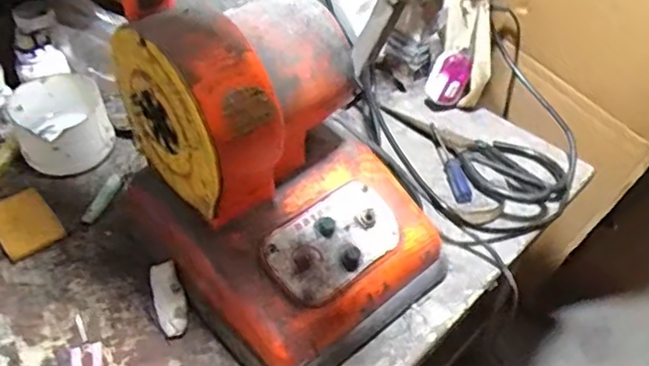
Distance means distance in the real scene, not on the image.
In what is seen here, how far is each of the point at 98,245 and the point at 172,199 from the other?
0.119m

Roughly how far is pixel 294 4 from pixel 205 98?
0.418ft

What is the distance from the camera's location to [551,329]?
3.058 feet

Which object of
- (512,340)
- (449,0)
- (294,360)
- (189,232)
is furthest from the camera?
(512,340)

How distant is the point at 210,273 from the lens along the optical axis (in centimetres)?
47.6

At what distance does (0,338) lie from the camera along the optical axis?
1.602 feet

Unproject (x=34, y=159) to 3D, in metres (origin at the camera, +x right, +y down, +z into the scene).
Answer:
(-0.288, -0.024, 0.605)

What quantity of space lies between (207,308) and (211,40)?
0.221m

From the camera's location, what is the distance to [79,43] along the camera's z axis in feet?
2.064

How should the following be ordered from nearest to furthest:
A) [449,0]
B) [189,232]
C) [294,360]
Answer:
[294,360], [189,232], [449,0]

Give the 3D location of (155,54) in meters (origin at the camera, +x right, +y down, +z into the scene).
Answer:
(-0.103, -0.079, 0.371)

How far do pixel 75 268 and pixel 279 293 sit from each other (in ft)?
0.693

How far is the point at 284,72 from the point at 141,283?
0.783ft

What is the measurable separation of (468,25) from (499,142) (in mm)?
132

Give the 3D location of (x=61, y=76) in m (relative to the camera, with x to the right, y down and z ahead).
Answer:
(-0.275, -0.111, 0.634)

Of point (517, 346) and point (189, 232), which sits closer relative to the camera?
point (189, 232)

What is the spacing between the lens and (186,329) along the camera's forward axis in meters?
0.497

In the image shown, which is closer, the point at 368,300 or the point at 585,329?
the point at 368,300

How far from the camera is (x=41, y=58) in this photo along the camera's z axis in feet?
2.065

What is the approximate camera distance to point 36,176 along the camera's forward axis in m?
0.608

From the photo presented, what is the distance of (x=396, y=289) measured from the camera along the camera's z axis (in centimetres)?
48.6

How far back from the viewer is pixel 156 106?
0.421 metres

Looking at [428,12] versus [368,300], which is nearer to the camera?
[368,300]
